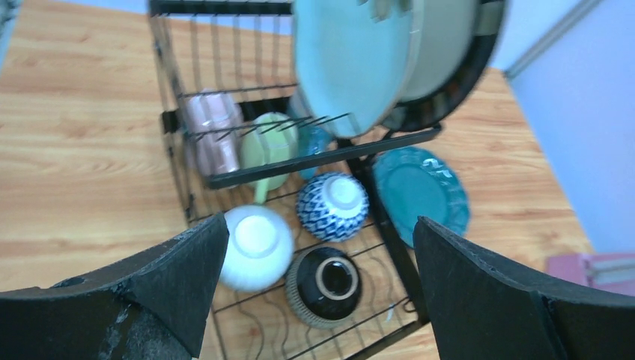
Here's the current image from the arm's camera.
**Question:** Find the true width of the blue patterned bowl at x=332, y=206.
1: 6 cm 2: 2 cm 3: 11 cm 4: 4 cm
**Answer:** 3: 11 cm

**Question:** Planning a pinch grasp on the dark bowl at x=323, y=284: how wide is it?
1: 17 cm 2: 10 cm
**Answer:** 2: 10 cm

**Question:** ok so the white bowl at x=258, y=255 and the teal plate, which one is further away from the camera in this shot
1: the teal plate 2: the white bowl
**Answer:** 1: the teal plate

